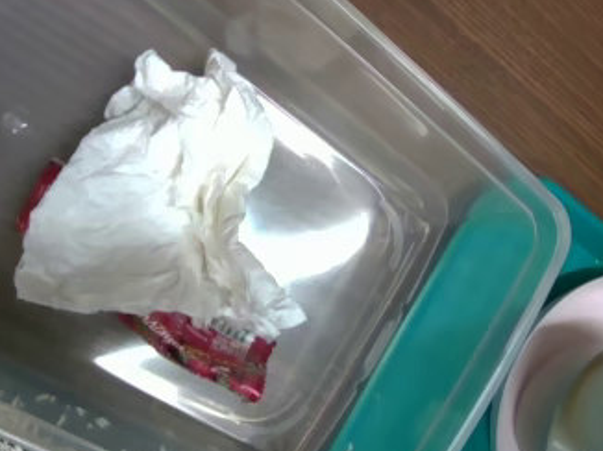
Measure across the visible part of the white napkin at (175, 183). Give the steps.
True span ≈ 10.6 cm
Edge pixels: (158, 309), (190, 75)
Span in pixels = √((190 - 158)² + (309 - 75)²) = 236 px
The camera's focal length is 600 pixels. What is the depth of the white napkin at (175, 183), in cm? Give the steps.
Distance from the camera = focal length · true span / span in pixels = 600 · 10.6 / 236 = 26.9 cm
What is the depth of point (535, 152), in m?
0.372
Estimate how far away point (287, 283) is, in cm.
32.5
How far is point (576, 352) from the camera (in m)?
0.386
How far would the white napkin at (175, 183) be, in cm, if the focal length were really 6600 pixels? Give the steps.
Distance from the camera = focal length · true span / span in pixels = 6600 · 10.6 / 236 = 296.4 cm
